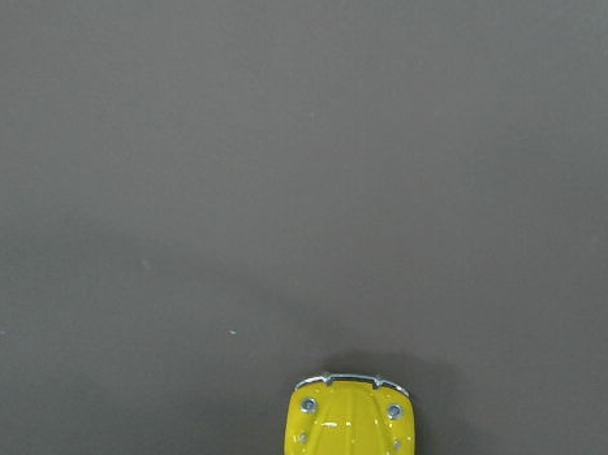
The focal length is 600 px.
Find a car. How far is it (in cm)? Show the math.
Location: (340, 412)
Edges: (288, 414), (413, 414)
Span in pixels = 413 - 288 = 125 px
True span ~ 4.7 cm
Distance from the camera = focal length * true span / span in pixels = 600 * 4.7 / 125 = 22.6 cm
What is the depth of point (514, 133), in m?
0.234
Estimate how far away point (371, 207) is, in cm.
23.7
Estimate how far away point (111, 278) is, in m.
0.240
